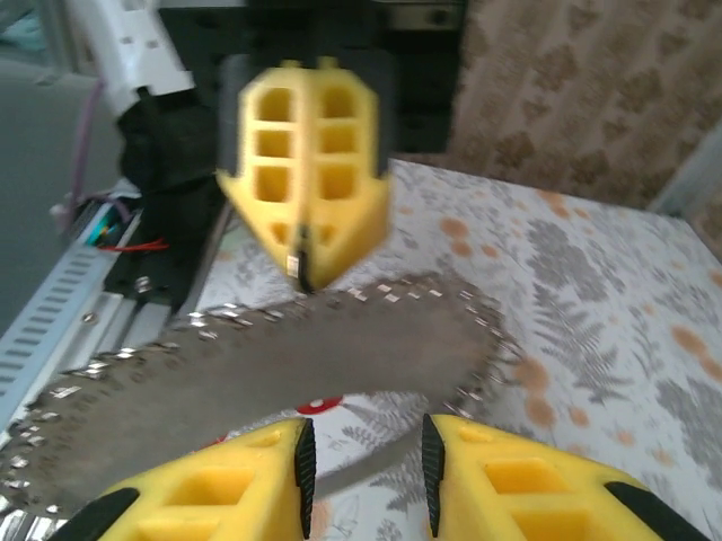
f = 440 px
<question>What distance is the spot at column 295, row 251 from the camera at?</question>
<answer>approximately 12 cm</answer>
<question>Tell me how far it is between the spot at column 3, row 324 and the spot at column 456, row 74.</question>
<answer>approximately 39 cm</answer>
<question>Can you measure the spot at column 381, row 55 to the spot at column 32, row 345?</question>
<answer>approximately 36 cm</answer>
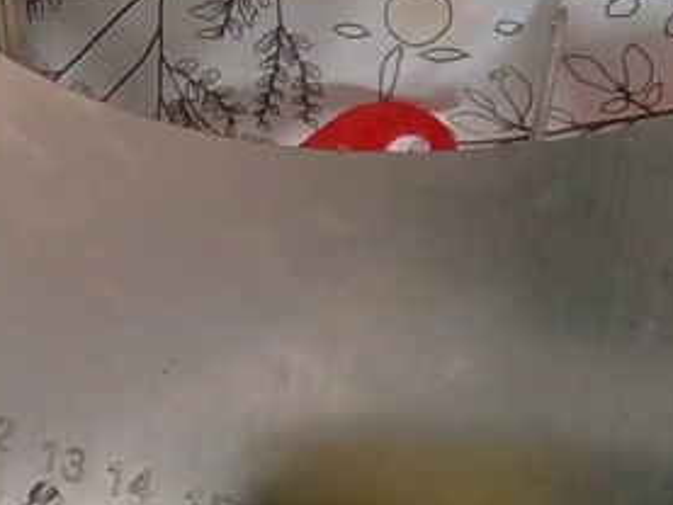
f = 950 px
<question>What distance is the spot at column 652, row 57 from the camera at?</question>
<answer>approximately 13 cm</answer>
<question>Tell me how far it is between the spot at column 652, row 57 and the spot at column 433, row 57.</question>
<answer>approximately 3 cm</answer>
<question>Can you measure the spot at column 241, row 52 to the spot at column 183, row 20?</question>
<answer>approximately 1 cm</answer>
